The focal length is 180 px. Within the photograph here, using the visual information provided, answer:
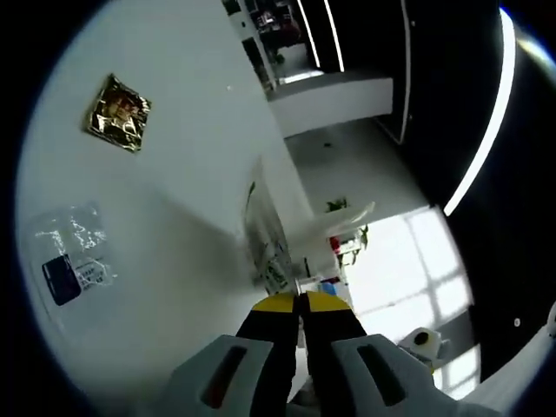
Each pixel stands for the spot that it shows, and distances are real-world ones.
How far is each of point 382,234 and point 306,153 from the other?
6.232ft

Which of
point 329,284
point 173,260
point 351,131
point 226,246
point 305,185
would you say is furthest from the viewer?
point 351,131

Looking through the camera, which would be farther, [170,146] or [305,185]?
[305,185]

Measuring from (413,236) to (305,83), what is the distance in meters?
2.71

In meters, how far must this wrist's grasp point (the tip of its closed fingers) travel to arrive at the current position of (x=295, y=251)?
0.12

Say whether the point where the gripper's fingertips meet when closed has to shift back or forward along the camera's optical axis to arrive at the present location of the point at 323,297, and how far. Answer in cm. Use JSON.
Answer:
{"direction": "back", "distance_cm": 2.9}

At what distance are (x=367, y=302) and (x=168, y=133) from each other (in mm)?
2393

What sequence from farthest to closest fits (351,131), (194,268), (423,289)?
1. (351,131)
2. (423,289)
3. (194,268)

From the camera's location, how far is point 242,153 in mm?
341

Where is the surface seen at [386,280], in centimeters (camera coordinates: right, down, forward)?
(113.7, 83.2, 201.6)

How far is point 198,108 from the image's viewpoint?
0.20 metres

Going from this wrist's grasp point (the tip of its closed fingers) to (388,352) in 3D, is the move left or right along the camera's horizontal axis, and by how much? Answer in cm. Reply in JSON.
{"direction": "right", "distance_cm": 3.4}

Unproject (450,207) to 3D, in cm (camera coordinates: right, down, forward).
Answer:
(202.6, -9.2, 177.8)

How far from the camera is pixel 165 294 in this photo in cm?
9.9

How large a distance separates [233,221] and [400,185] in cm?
288.6

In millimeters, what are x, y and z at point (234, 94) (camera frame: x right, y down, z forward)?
(-150, -289, 356)

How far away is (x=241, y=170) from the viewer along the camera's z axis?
0.31 m

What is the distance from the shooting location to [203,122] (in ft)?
0.69

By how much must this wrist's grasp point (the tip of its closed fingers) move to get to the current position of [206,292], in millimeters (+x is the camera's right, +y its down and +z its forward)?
(-80, 22, 20)

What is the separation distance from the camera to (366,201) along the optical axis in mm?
2532

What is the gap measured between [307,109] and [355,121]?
1.46 meters

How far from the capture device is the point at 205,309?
5.29 inches

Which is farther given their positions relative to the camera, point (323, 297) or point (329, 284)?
point (329, 284)

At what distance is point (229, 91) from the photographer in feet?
1.08

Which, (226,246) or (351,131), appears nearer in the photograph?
(226,246)

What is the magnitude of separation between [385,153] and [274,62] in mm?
2777

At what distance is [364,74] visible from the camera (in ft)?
6.88
